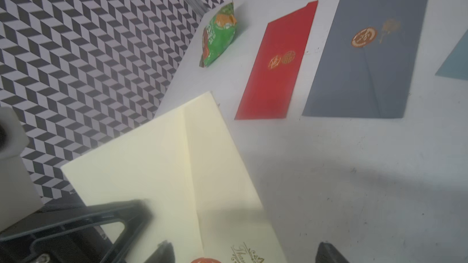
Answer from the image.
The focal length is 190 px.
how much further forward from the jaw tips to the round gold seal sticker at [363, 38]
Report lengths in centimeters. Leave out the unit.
21.6
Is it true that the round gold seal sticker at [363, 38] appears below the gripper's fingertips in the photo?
no
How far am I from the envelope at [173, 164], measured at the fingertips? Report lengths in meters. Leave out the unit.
0.057
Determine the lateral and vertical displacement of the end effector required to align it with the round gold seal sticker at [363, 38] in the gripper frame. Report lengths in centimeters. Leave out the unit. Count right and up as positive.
[+16.5, +8.8]
